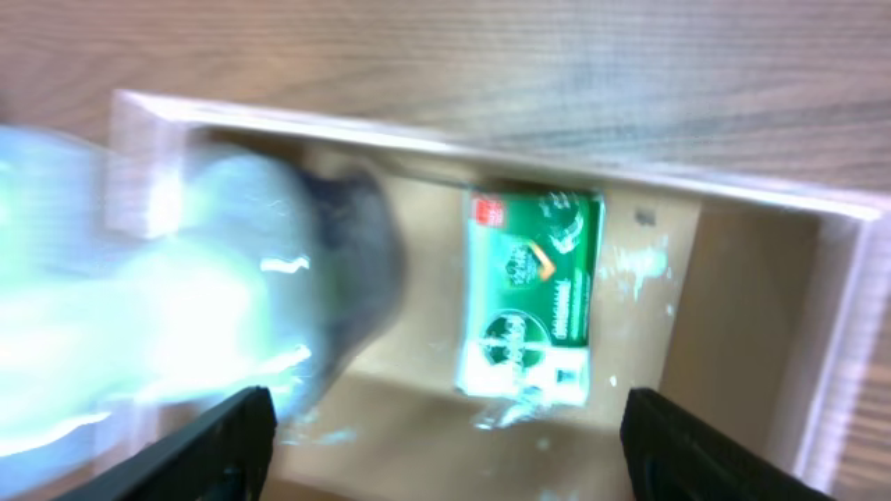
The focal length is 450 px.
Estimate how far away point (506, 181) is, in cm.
18.8
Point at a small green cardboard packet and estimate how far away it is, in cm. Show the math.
Pixel: (533, 230)
Endpoints: (523, 395), (537, 194)
Apparent size = sqrt((537 - 523)^2 + (395 - 194)^2) = 201 px
Real size: about 8.6 cm
Distance from the camera = focal length * real size / apparent size = 450 * 8.6 / 201 = 19.3 cm
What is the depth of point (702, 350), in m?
0.172
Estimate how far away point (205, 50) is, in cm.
23.4
